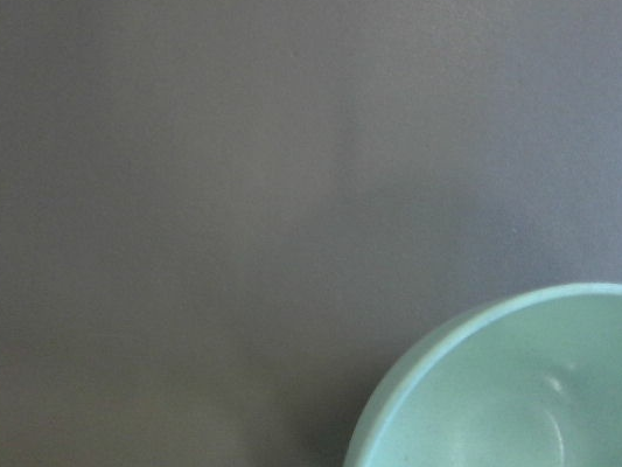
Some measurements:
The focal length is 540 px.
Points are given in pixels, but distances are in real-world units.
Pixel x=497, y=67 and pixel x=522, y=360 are 10.7cm apart.
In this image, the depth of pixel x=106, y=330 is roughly 18.6cm.
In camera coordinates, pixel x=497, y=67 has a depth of 20.5cm.
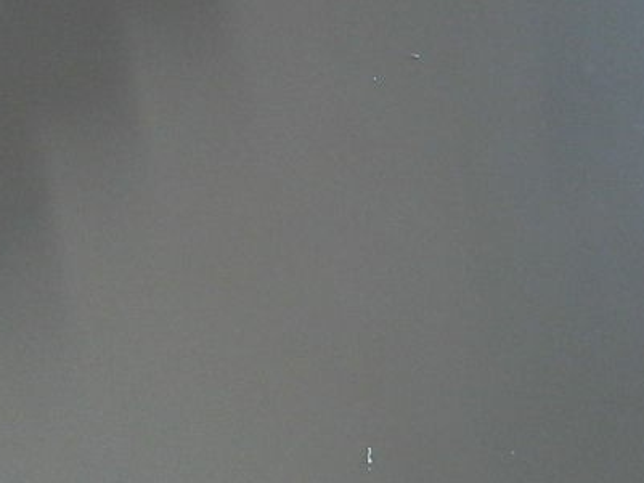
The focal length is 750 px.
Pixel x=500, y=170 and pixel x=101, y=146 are 18.7cm apart.
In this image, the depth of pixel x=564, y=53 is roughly 35.4cm.
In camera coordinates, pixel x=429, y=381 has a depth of 35.3cm.
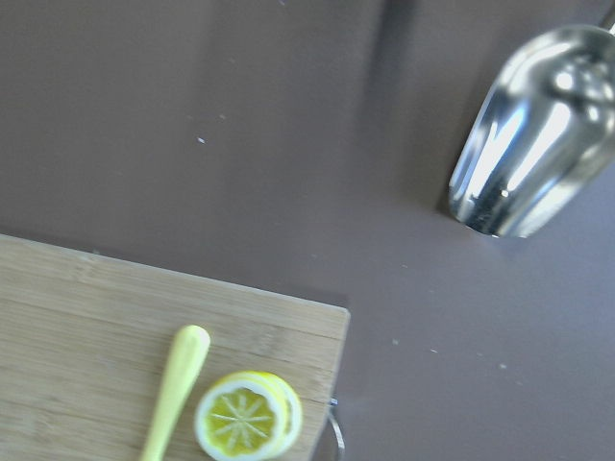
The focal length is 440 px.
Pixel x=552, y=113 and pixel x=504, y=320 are 15.1cm apart.
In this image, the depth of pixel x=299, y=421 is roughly 30.5cm.
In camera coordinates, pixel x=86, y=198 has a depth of 32.5cm.
